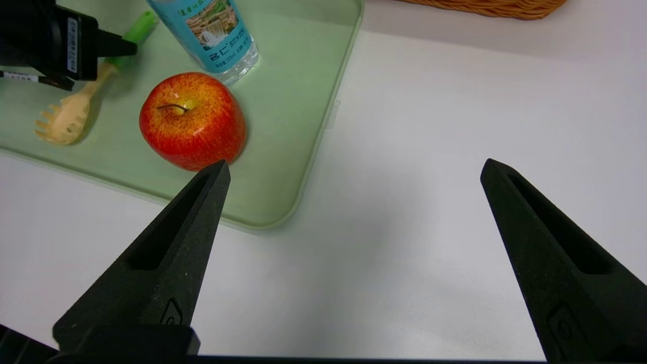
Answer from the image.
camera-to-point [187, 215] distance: 89 millimetres
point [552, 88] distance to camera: 288 millimetres
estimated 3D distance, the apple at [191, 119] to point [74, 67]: 128 millimetres
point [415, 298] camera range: 250 millimetres
